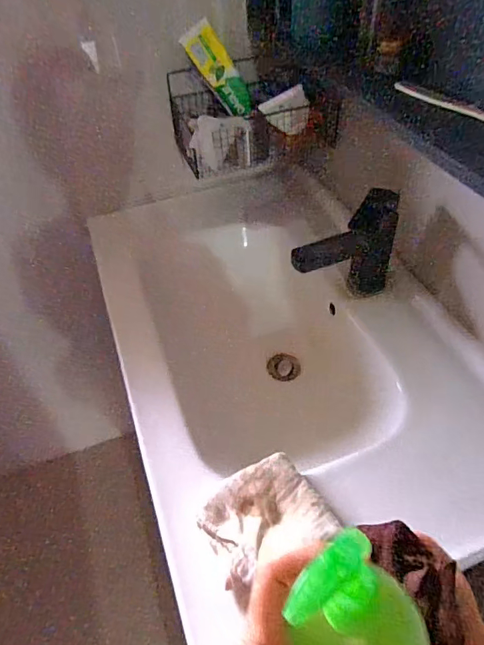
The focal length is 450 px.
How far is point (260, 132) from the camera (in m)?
0.759
